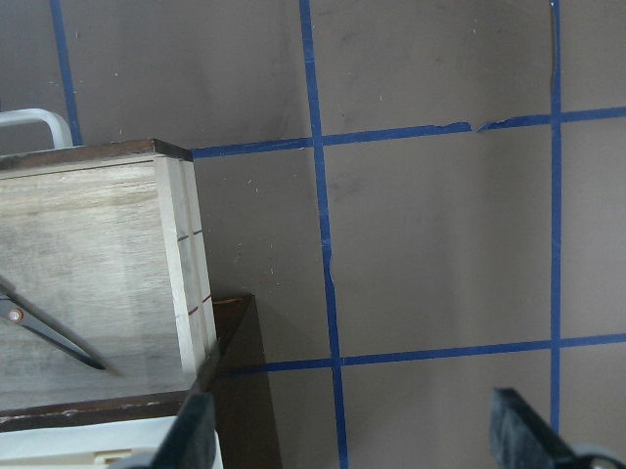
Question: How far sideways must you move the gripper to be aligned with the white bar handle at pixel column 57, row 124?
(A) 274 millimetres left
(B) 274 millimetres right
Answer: (A)

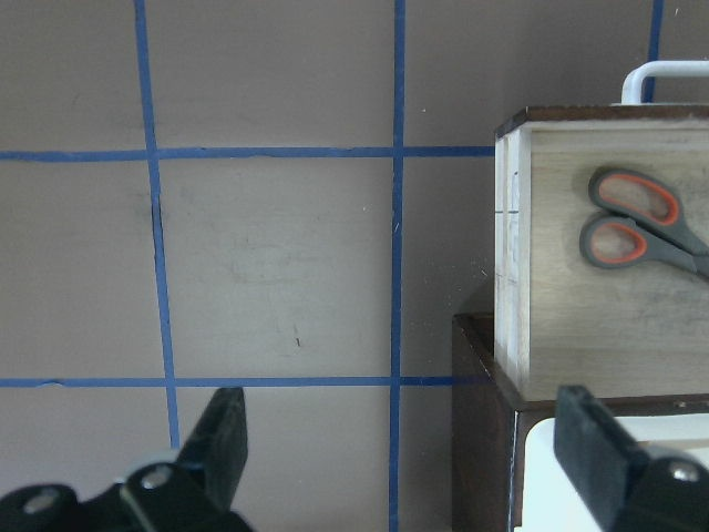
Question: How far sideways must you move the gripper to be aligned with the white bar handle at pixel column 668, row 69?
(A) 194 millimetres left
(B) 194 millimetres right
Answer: (B)

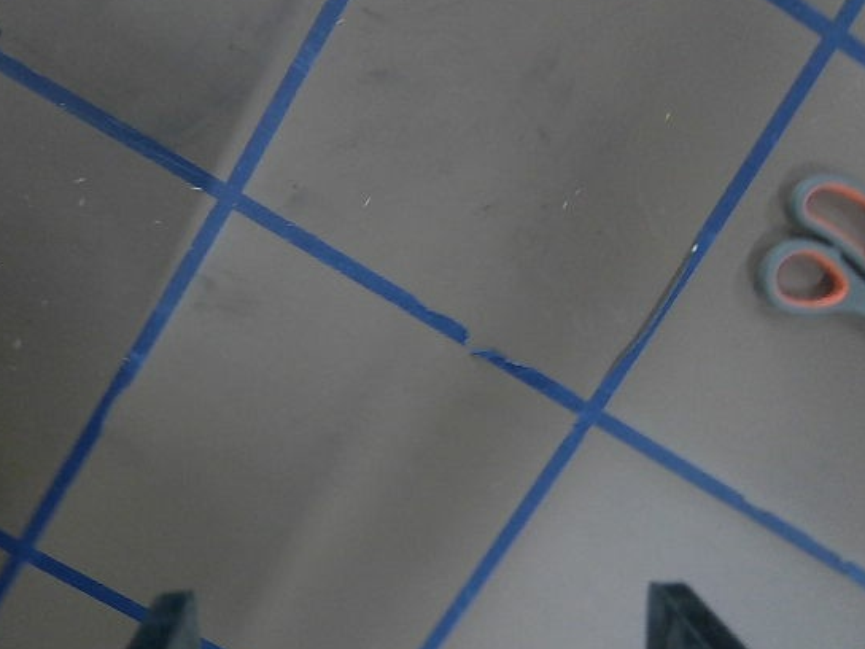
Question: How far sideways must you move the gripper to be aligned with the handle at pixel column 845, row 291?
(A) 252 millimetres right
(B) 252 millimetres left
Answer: (A)

